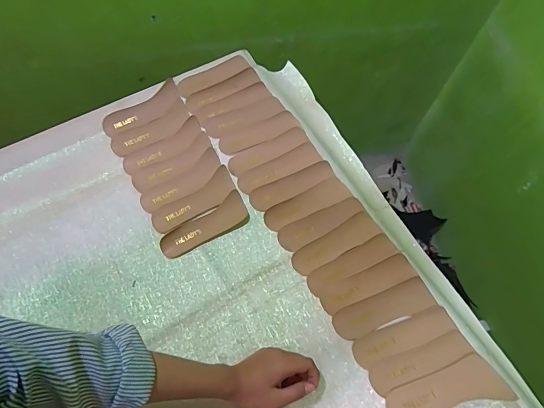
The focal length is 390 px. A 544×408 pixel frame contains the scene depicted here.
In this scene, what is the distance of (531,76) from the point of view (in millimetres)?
947

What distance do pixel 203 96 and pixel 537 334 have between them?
1.055 metres

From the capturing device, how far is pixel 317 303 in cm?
58.4

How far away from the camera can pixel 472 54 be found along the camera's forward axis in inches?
42.98

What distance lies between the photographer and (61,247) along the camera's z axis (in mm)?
594

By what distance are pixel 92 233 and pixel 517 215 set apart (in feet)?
3.393

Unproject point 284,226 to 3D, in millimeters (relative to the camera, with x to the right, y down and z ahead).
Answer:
(19, 36, 632)

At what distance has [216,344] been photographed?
0.551 m

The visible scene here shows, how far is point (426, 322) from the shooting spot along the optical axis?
574mm

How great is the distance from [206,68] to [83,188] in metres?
0.332

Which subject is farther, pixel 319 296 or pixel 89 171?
pixel 89 171

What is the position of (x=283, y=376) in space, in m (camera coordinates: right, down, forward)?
(0.013, 0.214, 0.486)

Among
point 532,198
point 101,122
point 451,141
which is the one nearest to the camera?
point 101,122

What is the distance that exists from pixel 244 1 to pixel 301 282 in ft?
2.168

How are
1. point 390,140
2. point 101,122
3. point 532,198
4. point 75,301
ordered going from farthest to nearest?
1. point 390,140
2. point 532,198
3. point 101,122
4. point 75,301

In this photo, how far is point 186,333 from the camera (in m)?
0.553

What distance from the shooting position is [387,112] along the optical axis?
131.6 centimetres

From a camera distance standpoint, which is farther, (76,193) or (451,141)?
(451,141)

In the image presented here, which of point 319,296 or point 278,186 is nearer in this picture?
point 319,296

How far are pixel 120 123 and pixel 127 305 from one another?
0.328 metres

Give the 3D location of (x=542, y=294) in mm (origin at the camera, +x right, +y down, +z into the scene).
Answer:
(687, 230, 1054)

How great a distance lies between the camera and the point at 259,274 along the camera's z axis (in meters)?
0.593

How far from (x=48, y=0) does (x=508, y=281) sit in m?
1.365
